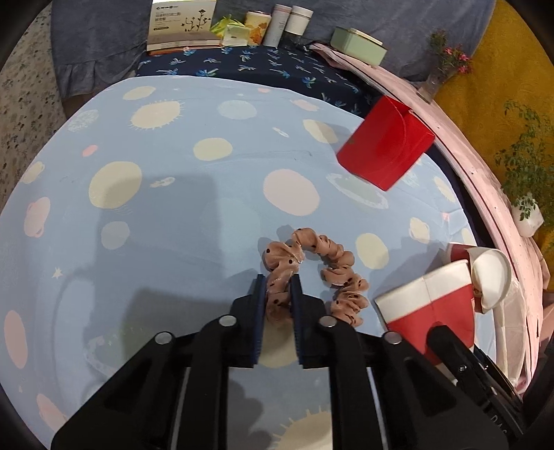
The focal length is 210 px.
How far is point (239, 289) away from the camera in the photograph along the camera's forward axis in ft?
0.397

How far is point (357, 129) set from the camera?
0.616 feet

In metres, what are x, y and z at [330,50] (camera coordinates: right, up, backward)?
(0.198, 0.655, -0.581)

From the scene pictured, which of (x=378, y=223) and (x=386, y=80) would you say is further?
(x=386, y=80)

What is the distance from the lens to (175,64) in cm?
32.6

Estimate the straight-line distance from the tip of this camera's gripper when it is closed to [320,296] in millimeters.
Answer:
31

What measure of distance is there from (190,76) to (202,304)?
1.084ft

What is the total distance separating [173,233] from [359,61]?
31.30 inches

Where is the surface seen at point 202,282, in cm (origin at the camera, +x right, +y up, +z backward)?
(-4.5, -3.4, -11.7)

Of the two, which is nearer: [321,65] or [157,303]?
[157,303]

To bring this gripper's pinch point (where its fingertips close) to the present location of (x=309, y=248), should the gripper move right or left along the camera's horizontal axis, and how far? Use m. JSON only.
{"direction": "right", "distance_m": 0.021}

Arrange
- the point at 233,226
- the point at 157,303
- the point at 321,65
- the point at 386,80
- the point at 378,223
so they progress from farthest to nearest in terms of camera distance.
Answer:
the point at 321,65 → the point at 386,80 → the point at 378,223 → the point at 233,226 → the point at 157,303

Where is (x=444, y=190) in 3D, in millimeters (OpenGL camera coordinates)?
(290, 59, -283)

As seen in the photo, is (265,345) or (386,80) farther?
(386,80)

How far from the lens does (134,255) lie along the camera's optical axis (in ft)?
0.365

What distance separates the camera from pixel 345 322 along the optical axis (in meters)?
0.075

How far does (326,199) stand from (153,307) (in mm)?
154

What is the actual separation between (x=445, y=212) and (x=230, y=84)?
1.218 ft

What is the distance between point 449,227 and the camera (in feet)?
0.746

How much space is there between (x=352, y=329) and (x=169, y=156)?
0.179m

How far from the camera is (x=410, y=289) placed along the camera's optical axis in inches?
4.75

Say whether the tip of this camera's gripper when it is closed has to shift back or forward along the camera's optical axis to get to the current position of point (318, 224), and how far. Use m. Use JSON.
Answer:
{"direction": "forward", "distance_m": 0.031}

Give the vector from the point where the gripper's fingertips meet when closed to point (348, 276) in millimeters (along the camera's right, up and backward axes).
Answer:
(47, 0, -4)

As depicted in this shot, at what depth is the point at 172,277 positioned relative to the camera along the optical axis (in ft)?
0.370

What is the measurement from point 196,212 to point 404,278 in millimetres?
178

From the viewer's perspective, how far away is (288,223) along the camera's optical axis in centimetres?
15.5

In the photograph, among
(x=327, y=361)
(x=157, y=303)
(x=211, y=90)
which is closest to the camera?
(x=327, y=361)
